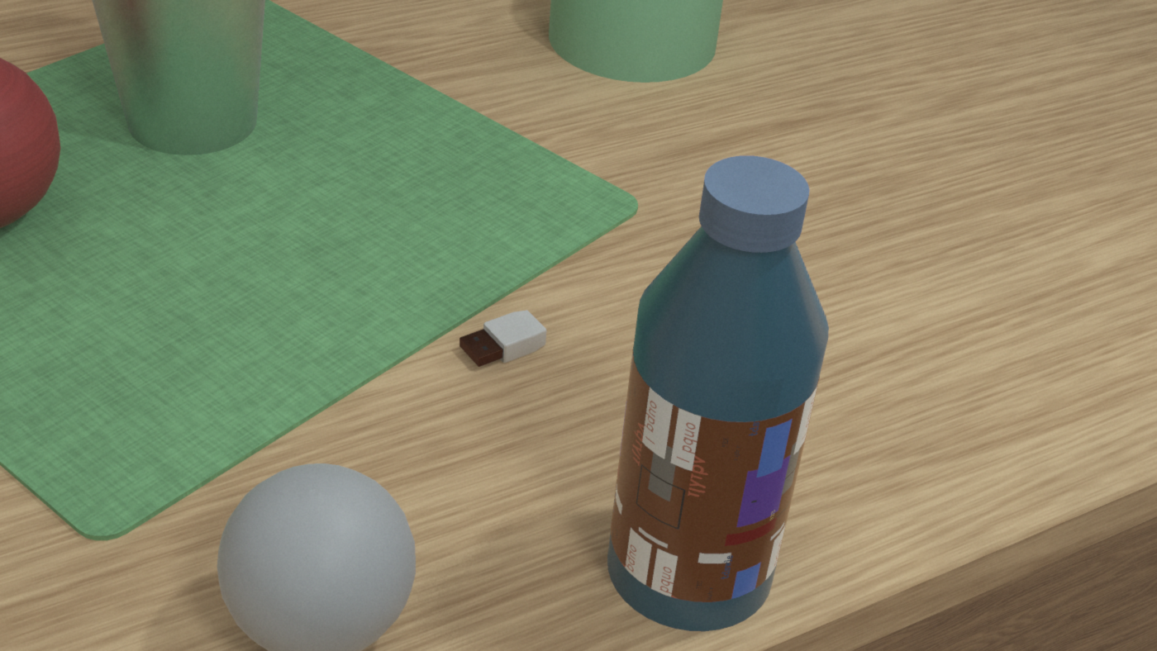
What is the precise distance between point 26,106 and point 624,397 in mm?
271

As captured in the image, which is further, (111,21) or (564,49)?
(564,49)

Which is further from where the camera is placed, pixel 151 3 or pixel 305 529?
pixel 151 3

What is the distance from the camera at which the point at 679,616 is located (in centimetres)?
50.4

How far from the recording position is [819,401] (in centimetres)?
60.4

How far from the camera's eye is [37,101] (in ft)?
2.053

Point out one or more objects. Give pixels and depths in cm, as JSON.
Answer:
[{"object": "bottle", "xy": [718, 405], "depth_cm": 44.4}]

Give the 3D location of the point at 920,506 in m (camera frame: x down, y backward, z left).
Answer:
(0.067, -0.562, -0.127)

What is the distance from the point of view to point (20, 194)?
621 mm

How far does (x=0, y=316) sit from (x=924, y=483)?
369 millimetres

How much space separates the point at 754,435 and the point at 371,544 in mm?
120

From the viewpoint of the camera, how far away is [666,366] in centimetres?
44.6

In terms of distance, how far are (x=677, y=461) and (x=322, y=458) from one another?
0.157 metres

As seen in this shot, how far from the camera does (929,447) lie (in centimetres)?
58.8

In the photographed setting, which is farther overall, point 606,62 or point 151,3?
point 606,62

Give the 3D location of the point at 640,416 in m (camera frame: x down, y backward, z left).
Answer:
(0.028, -0.467, -0.019)

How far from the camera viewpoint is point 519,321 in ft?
2.013

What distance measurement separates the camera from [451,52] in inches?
31.54
